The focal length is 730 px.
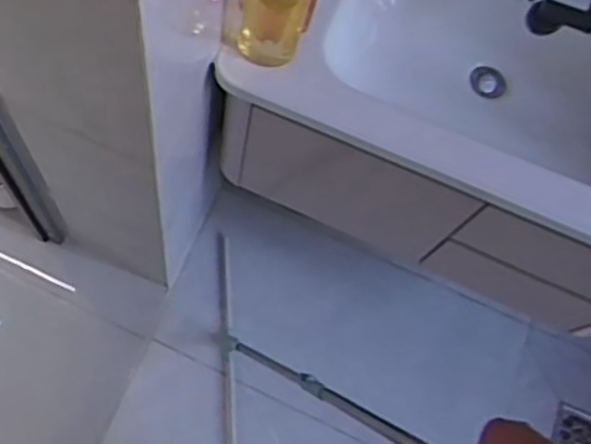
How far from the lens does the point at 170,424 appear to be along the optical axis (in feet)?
5.932

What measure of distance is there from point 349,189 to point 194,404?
763mm

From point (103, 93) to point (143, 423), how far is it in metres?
1.132

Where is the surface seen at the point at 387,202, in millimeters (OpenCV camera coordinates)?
(161, -39, 1345)

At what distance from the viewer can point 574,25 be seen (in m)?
1.126

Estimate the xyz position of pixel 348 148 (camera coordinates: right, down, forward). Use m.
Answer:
(0.083, -0.120, 1.196)

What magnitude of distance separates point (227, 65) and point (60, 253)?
1.036 meters

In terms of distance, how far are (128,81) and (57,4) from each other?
5.32 inches

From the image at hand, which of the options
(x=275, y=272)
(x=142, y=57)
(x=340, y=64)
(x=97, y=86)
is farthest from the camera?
(x=275, y=272)

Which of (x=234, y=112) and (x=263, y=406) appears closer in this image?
(x=234, y=112)

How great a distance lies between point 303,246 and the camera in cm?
201.4

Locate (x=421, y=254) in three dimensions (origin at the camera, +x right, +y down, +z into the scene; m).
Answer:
(0.251, 0.060, 1.561)

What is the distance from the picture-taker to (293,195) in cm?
151.8

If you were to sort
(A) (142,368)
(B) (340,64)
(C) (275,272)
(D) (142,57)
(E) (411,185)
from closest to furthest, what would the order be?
1. (D) (142,57)
2. (E) (411,185)
3. (B) (340,64)
4. (A) (142,368)
5. (C) (275,272)

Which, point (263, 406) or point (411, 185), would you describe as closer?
point (411, 185)

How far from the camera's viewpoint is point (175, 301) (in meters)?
1.825

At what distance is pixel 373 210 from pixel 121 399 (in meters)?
0.816

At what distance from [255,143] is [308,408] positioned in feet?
2.560

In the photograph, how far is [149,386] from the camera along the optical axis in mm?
1811

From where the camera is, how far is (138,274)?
70.92 inches

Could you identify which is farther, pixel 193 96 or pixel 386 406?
pixel 386 406

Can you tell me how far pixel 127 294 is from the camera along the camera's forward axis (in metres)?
1.825

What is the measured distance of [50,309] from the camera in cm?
186.7
